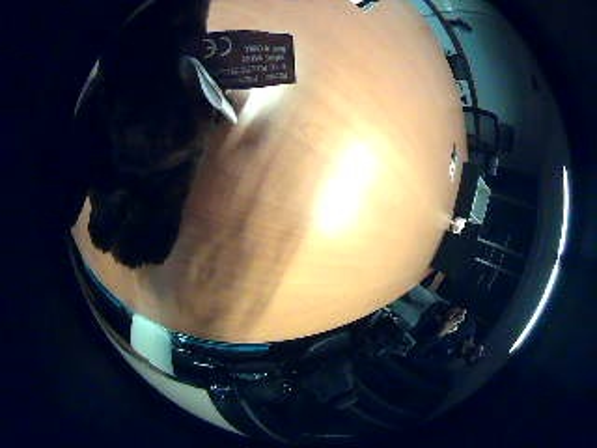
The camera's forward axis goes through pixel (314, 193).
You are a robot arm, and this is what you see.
* **range to the point at (299, 146):** 12.6cm
* **distance camera to the point at (297, 267):** 15.8cm
* **nearest to cam (the point at (407, 195)|the point at (277, 310)):** the point at (277, 310)
* **the point at (426, 127) z distance from camera:** 25.0cm
* **the point at (359, 127) distance from lens:** 15.4cm
* **distance the point at (407, 195) to the point at (359, 127):** 18.8cm
* **the point at (228, 307) depth:** 12.3cm
* **spatial distance the point at (299, 146) to the point at (228, 307):** 20.9cm
